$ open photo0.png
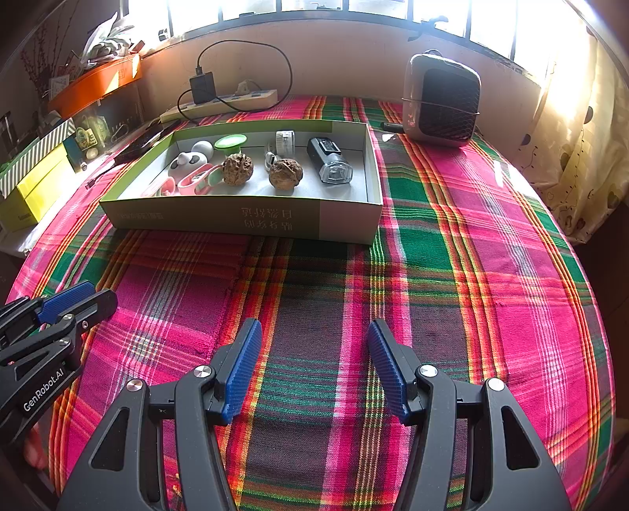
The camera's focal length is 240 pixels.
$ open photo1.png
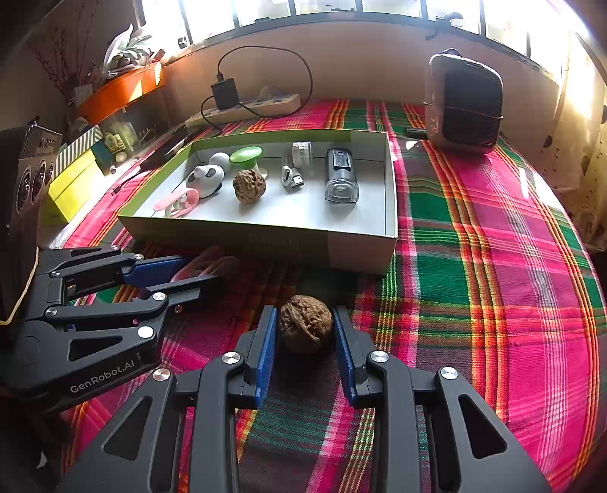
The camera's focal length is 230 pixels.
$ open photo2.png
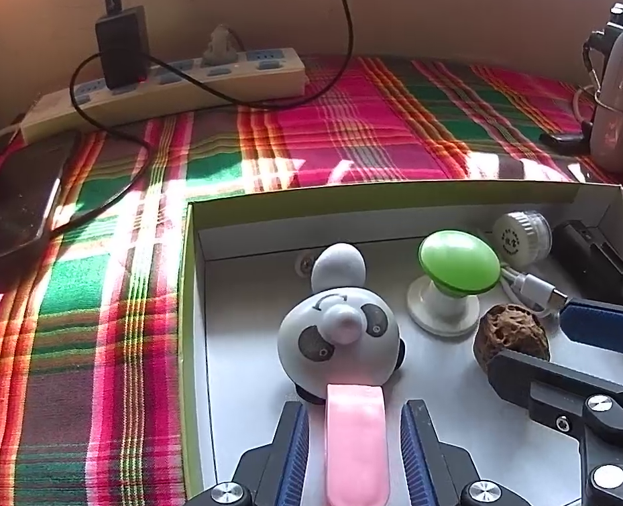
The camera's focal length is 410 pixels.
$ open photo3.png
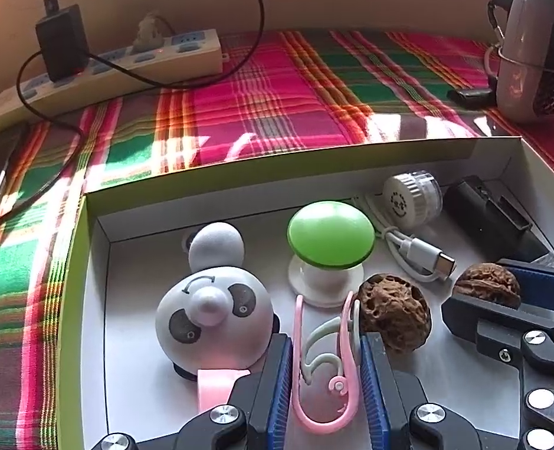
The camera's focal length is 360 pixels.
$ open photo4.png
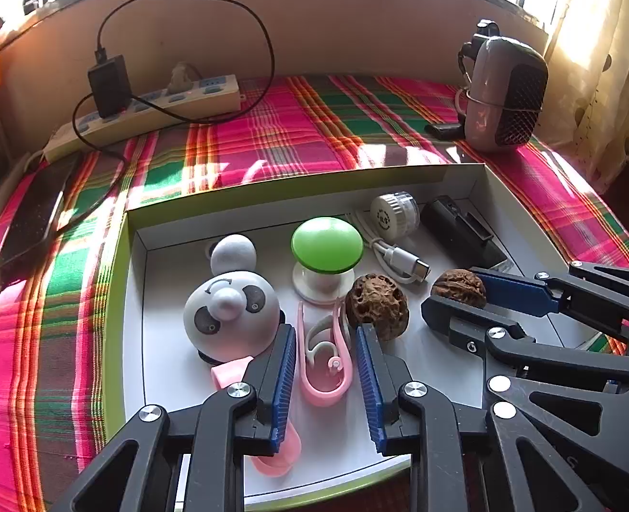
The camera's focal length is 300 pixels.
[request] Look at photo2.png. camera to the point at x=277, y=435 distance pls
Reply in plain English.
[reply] About 3.8 in from the camera.
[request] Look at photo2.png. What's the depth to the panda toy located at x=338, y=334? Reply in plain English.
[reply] Maybe 5.4 in.
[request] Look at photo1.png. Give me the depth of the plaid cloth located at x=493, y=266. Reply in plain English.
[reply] 5.1 in or so.
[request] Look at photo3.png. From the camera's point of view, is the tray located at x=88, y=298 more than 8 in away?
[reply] No.
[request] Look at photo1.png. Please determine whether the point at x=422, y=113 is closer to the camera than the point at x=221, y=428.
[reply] No.
